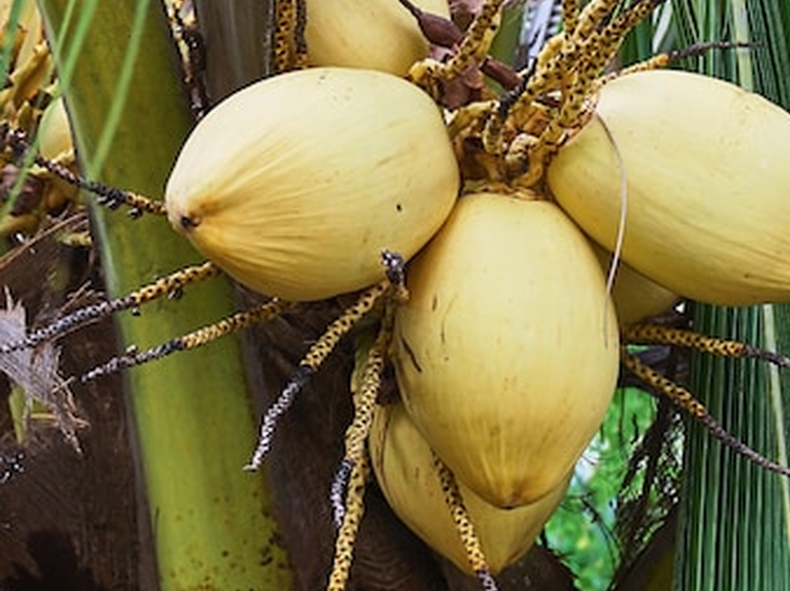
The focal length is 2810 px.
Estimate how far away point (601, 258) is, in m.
2.053
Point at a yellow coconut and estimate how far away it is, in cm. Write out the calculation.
Pixel: (508, 346)
Edges: (501, 195), (510, 508)
Size in the image = √((510 - 501)² + (508 - 195)²) = 313 px
True size ≈ 21.7 cm
Depth = focal length · true size / size in the image = 2810 · 21.7 / 313 = 194.8 cm
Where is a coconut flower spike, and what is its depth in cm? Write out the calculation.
Pixel: (328, 349)
Edges: (246, 468), (400, 258)
Size in the image = √((400 - 246)² + (468 - 258)²) = 260 px
True size ≈ 18.3 cm
Depth = focal length · true size / size in the image = 2810 · 18.3 / 260 = 197.8 cm
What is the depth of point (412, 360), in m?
1.965
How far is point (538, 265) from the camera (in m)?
1.955
